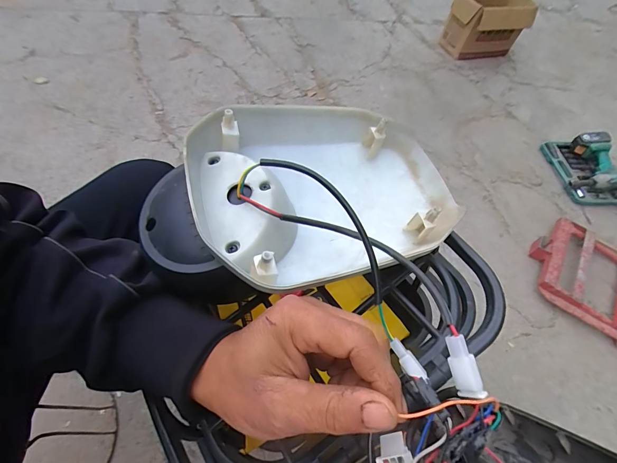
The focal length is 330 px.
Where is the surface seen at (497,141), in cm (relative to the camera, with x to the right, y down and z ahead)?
(79.7, -37.8, 137.2)

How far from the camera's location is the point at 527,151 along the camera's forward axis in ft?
4.367

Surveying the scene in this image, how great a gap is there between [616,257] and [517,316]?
0.443m

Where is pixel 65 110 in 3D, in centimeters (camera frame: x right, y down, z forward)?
(-88.5, -44.2, 118.6)

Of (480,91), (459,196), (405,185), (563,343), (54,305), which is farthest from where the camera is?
(480,91)

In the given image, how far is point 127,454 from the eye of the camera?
694 millimetres

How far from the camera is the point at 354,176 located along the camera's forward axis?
33.7 cm

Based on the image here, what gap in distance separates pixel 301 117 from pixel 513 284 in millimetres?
981

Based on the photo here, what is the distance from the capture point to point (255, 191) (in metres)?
0.259

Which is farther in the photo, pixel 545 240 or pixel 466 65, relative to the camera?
pixel 466 65

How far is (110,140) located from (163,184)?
106.1 cm

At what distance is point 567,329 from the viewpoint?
0.951 metres

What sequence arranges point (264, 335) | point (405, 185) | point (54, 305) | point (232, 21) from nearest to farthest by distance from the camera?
point (264, 335) → point (54, 305) → point (405, 185) → point (232, 21)

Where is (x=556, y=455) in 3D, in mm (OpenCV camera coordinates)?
(162, 146, 213)

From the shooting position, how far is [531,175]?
126.3 centimetres

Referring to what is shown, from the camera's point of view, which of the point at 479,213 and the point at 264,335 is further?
the point at 479,213

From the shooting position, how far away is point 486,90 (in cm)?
154.9

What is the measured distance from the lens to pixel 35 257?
0.823ft

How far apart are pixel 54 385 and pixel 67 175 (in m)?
0.646

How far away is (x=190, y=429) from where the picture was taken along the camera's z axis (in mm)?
290

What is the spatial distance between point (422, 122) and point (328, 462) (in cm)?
144.9

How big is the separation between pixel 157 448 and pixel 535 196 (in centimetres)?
139.2

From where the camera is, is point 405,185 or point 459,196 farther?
point 459,196
